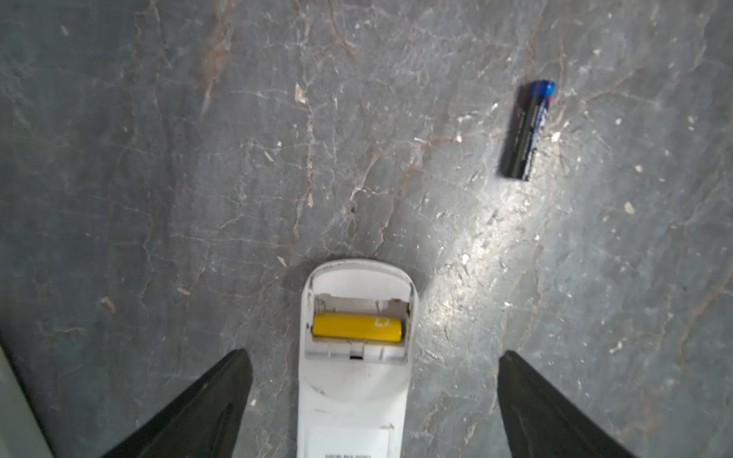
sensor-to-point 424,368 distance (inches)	5.7
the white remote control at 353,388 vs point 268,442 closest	white remote control at 353,388
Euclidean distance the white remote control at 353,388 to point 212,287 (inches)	3.4
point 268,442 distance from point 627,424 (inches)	8.4
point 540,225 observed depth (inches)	5.3
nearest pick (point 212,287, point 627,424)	point 212,287
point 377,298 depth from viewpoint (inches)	4.9
